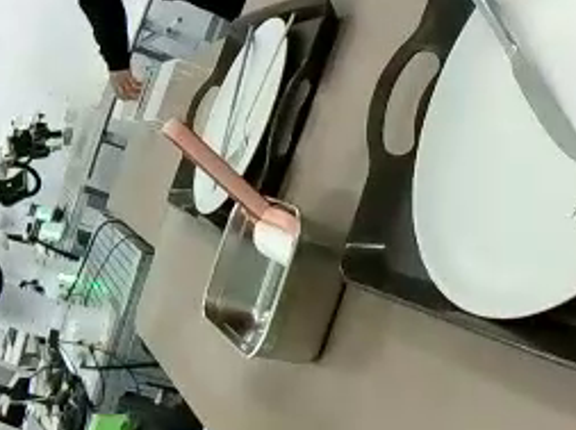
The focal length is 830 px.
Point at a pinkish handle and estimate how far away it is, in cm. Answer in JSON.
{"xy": [176, 128], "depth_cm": 63.9}
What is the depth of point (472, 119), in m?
0.537
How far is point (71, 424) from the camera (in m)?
2.178
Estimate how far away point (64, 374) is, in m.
2.347
